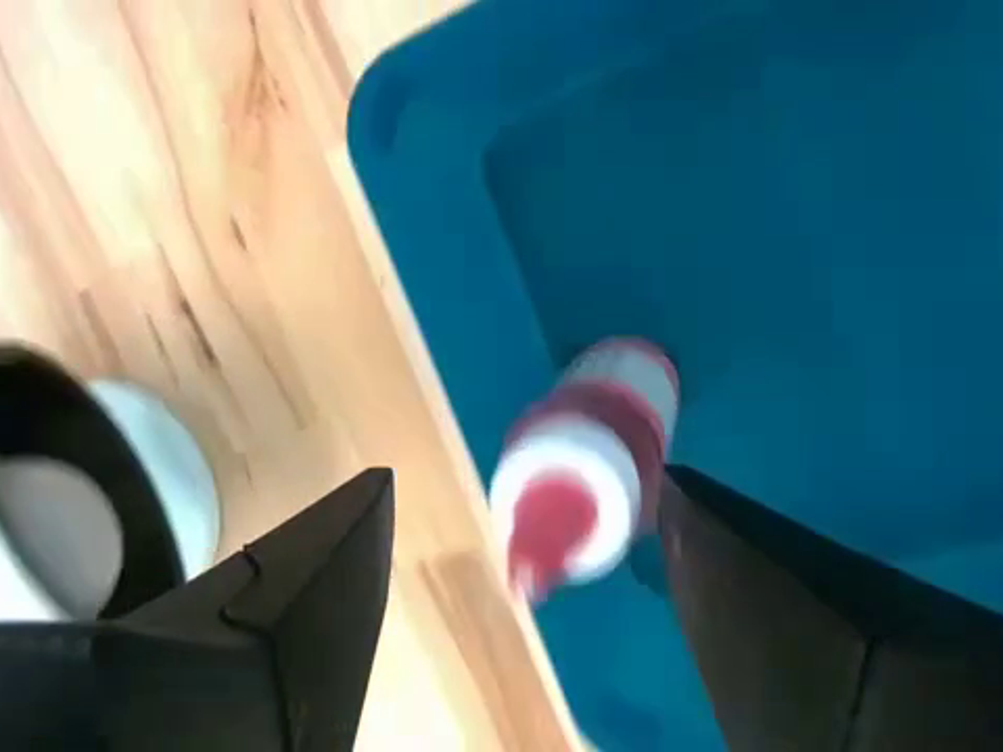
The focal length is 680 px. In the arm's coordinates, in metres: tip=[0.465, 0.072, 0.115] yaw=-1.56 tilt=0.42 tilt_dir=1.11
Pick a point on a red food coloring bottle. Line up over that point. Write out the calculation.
Red food coloring bottle: at (579, 464)
Spot straight below the gripper: (554, 477)
Error right in the image ≈ 0.004 m
Error up in the image ≈ 0.003 m
Image right, in the arm's axes = (cos(yaw), sin(yaw)) = (cos(-1.56), sin(-1.56)) = (0.011, -1.000)
Image up, in the arm's axes = (-sin(yaw), cos(yaw)) = (1.000, 0.011)
Move = error right × image right + error up × image up = 0.004 × (0.011, -1.000) + 0.003 × (1.000, 0.011) = (0.003, -0.004) m
New position = tip + move = (0.465, 0.072) + (0.003, -0.004) = (0.468, 0.068) m
Distance to move = √(0.003² + (-0.004)²) = 0.005 m
Lined up to begin with (within 0.02 m)? 0.005 < 0.02, so yes
